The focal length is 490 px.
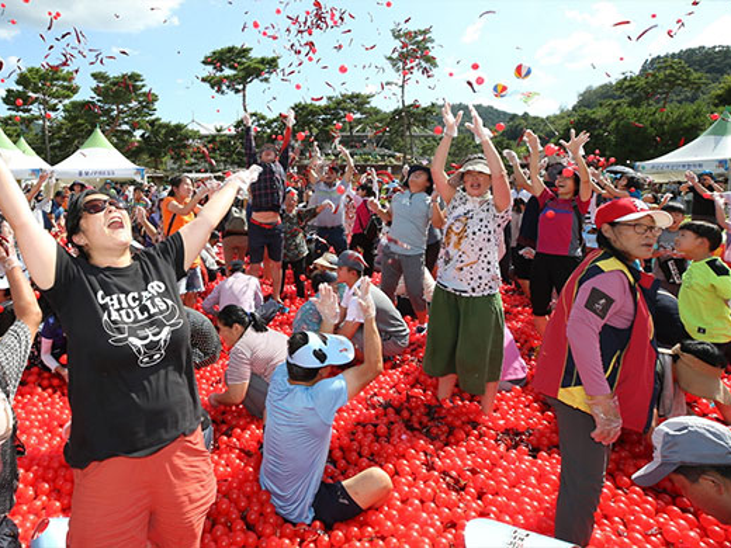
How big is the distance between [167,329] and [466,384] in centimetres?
273

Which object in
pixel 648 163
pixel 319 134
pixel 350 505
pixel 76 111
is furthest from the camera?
pixel 319 134

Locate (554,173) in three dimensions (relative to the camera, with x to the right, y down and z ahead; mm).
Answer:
(2186, -1165, 5795)

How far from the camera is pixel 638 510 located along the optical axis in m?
3.16

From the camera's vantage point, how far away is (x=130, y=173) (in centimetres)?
1540

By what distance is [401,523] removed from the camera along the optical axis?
9.89 ft

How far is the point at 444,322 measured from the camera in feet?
13.4

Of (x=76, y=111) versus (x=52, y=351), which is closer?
(x=52, y=351)

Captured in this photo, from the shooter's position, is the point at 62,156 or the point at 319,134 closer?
the point at 62,156

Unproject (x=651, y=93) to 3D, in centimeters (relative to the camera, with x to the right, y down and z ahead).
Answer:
(2522, -1595, 4444)

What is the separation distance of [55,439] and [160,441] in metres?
2.75

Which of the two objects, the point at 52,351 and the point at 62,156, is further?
the point at 62,156

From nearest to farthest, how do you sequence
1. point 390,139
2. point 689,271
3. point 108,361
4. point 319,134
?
point 108,361 < point 689,271 < point 319,134 < point 390,139

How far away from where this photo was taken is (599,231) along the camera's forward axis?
2.66 m

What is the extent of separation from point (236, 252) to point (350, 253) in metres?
3.82

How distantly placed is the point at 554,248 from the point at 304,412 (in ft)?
11.2

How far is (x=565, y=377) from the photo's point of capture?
254 centimetres

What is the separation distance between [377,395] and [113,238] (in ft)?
10.4

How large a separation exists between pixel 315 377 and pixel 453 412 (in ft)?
6.49

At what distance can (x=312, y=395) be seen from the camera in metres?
2.70

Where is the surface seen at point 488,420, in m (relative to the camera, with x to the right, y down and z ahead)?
(1.04, 1.24, 4.21)

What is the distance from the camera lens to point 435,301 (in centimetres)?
414

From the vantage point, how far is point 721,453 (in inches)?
67.2
